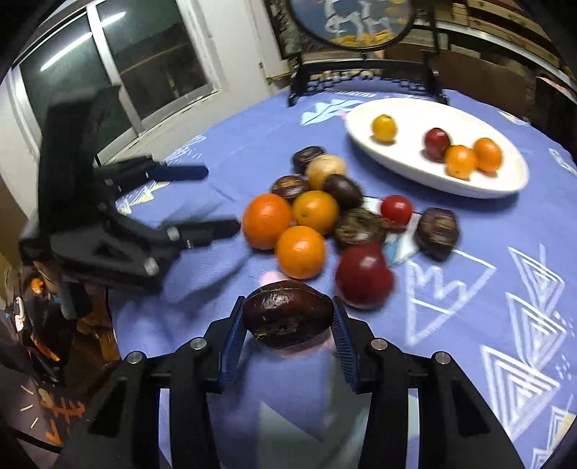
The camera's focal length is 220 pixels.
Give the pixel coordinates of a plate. (415, 173)
